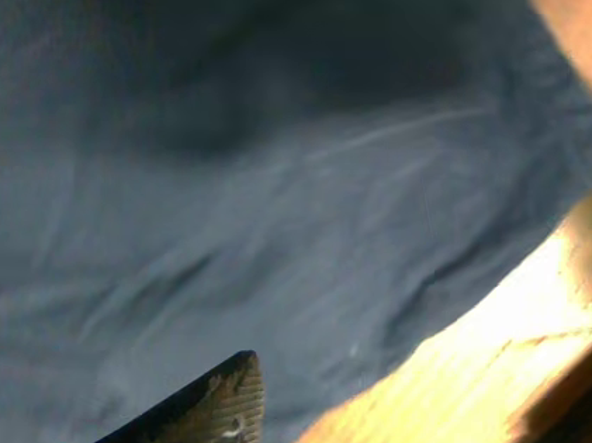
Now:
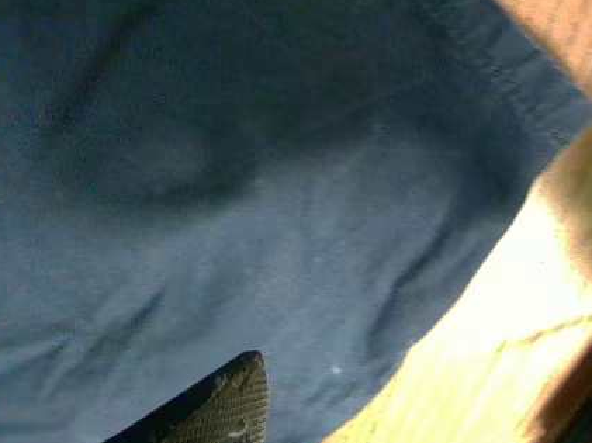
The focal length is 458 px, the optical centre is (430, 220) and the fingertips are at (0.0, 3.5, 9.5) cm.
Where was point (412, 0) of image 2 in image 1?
[500, 47]
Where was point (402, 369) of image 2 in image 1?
[412, 357]
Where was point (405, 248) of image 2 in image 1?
[440, 252]
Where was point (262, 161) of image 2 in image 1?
[332, 155]
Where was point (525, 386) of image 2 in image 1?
[520, 384]
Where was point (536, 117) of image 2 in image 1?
[581, 160]
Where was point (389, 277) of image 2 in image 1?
[420, 275]
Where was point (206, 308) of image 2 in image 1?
[249, 277]
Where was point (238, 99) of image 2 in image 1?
[327, 97]
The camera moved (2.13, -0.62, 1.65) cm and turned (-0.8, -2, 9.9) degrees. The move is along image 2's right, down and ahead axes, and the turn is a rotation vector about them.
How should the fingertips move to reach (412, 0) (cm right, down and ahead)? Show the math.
In image 1: (500, 47)
Lens distortion: small
With the camera's turn undone = (500, 47) rotated by (0.8, 2, -9.9) degrees = (485, 28)
Shift in x = 485 - 412 = 73 px
Pixels from centre = 485 - 430 = 55 px
Depth = (focal length · move right - pixels from centre · move ahead) / shift = (458 · 2.13 - 55 · 1.65) / 73 = (975.54 - 90.75) / 73 = 884.79 / 73 = 12.1 cm
Right of the camera = (x - centre x) · depth / focal length = (412 - 430) · 12.1 / 458 = -0.5 cm
Down from the camera = (y - centre y) · depth / focal length = (0 - 220) · 12.1 / 458 = -5.8 cm
From the fingertips = (right, down, depth) - fingertips = (-0.5, -5.8, 12.1) - (0.0, 3.5, 9.5) = (-0.5, -9.3, 2.6) cm
Would the fingertips close on that exact spot? no
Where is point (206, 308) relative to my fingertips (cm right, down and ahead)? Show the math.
In image 1: (249, 277)
Lens distortion: small
With the camera's turn undone = (249, 277) rotated by (0.8, 2, -9.9) degrees = (279, 298)
Shift in x = 279 - 206 = 73 px
Pixels from centre = 279 - 430 = -151 px
Depth = (focal length · move right - pixels from centre · move ahead) / shift = (458 · 2.13 - (-151) · 1.65) / 73 = (975.54 - (-249.15)) / 73 = 1224.69 / 73 = 16.8 cm
Right of the camera = (x - centre x) · depth / focal length = (206 - 430) · 16.8 / 458 = -8.2 cm
Down from the camera = (y - centre y) · depth / focal length = (308 - 220) · 16.8 / 458 = 3.2 cm
From the fingertips = (right, down, depth) - fingertips = (-8.2, 3.2, 16.8) - (0.0, 3.5, 9.5) = (-8.2, -0.3, 7.3) cm
Would the fingertips close on that exact spot? no
